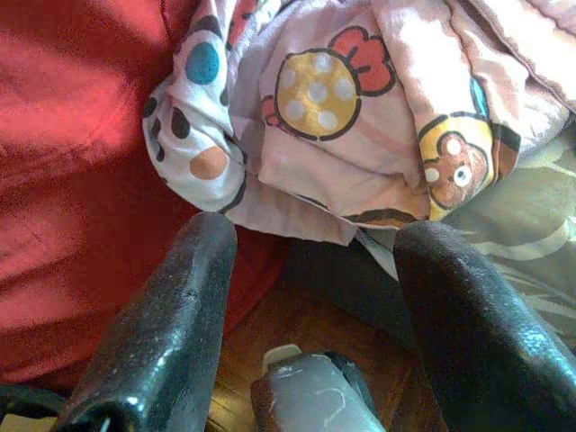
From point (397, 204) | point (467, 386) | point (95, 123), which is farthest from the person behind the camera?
point (397, 204)

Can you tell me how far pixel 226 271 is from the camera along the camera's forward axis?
0.287ft

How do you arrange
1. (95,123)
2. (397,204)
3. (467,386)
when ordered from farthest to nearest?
(397,204), (95,123), (467,386)

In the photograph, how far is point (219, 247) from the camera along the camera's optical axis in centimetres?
8.3

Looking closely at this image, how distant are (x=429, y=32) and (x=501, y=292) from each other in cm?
23.6

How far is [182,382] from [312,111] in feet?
0.773

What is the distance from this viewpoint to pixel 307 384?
235mm

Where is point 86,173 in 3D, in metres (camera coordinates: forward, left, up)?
(0.247, 0.135, 0.029)

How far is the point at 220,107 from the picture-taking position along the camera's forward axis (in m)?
0.260

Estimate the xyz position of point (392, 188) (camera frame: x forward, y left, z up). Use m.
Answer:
(0.269, -0.079, 0.020)

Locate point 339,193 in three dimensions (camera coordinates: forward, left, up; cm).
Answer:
(28.4, -4.2, 1.7)

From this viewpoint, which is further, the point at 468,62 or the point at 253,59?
the point at 253,59

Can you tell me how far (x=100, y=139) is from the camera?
0.782 feet

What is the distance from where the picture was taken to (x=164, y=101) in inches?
10.54

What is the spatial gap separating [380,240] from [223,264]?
0.335 m

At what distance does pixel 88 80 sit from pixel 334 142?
16.3 centimetres

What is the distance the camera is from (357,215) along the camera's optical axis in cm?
28.9

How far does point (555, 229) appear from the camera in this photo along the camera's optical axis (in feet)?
0.915

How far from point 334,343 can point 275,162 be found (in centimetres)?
43.5

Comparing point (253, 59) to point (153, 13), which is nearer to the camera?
point (153, 13)

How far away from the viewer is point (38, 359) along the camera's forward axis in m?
0.327

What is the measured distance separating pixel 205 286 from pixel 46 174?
200mm

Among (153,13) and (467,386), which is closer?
(467,386)
